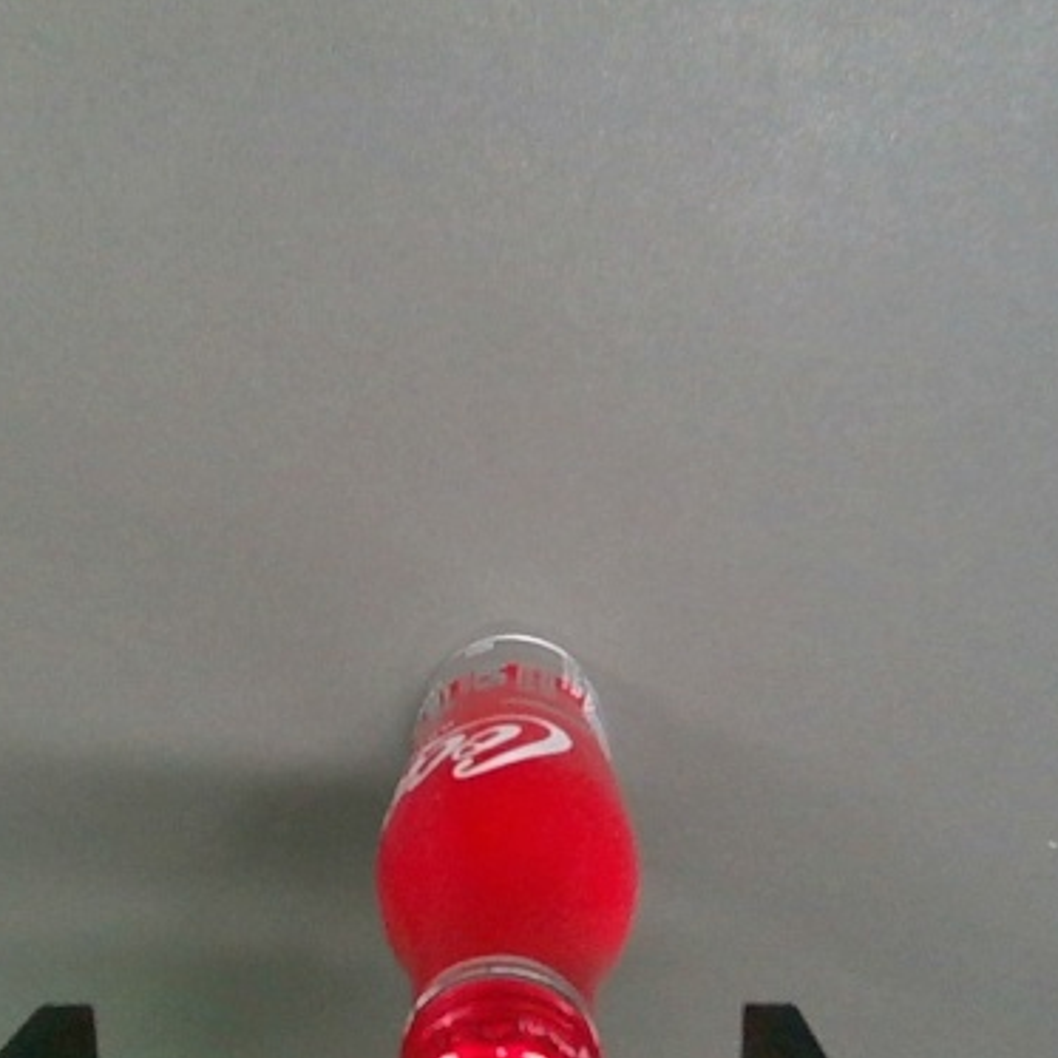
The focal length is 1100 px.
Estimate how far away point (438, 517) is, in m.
0.306
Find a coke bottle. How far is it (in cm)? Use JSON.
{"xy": [509, 855], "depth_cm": 17.3}
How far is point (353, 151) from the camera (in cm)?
28.5
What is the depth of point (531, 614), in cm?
31.1
